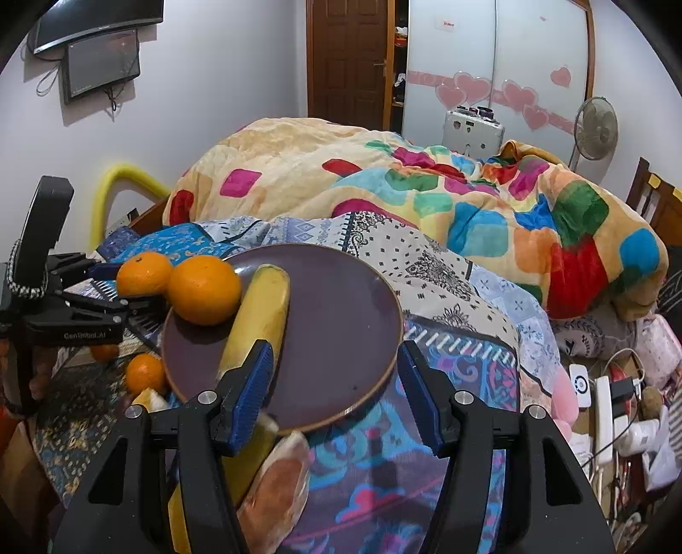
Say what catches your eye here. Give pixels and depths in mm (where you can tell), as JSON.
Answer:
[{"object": "banana", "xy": [260, 315], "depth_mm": 174}, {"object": "patchwork blanket", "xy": [426, 187], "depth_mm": 518}, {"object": "fan", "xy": [596, 128]}, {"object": "brown door", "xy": [349, 59], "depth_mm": 1811}, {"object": "orange", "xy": [144, 273], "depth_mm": 192}]

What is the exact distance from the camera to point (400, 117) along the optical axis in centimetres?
164.1

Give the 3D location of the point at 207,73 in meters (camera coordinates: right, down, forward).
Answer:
(-0.785, -1.310, 1.119)

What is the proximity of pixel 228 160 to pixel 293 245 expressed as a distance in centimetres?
48.7

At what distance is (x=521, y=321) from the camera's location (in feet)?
1.130

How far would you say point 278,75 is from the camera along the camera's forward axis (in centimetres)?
178.3

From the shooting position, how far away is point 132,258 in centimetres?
20.0

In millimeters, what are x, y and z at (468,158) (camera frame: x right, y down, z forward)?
(518, -476, 835)

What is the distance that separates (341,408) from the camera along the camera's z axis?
0.143 meters

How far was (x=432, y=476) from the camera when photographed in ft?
0.402

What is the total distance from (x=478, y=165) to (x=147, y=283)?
99.5 centimetres

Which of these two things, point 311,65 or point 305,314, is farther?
point 311,65

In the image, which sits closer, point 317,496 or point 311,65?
point 317,496

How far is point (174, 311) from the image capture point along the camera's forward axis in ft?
0.659

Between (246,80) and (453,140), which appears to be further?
(246,80)

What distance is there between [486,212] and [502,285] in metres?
0.171

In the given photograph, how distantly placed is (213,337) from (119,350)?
110mm

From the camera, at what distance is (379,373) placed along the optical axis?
16.2cm
